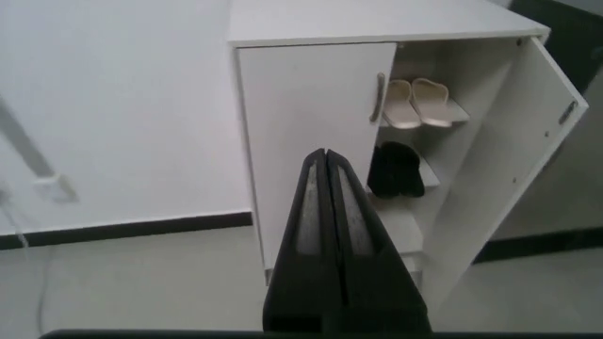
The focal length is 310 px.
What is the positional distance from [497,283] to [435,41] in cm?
76.0

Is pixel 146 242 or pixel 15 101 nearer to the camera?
pixel 15 101

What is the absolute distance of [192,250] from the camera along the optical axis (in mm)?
995

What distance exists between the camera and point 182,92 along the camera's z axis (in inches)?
28.46

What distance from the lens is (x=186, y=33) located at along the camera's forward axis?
642 millimetres

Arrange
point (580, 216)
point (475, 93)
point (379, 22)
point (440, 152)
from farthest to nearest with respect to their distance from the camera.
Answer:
point (580, 216) → point (440, 152) → point (475, 93) → point (379, 22)

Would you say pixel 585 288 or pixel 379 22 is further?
pixel 585 288

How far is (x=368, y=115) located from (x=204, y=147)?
488mm

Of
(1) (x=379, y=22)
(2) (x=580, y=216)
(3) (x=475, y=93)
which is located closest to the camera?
(1) (x=379, y=22)

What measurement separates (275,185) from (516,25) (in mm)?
476

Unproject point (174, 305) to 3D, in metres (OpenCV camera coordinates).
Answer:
(-0.359, 0.378, 0.880)

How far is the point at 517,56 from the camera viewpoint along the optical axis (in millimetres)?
512

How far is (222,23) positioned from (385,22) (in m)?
0.340

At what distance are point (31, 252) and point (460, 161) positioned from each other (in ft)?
4.195

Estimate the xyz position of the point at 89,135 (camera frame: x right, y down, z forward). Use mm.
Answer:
(-524, -95, 762)

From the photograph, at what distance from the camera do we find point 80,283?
918 mm

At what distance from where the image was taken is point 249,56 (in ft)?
1.366

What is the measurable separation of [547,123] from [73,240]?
1282 mm

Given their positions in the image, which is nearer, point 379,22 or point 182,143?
point 379,22

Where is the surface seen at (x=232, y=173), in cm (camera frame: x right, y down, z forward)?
(-20.1, 0.1, 91.4)

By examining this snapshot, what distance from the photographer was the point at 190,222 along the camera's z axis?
1.015 m

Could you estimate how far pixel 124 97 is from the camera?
0.712 m

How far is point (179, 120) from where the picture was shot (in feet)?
2.523
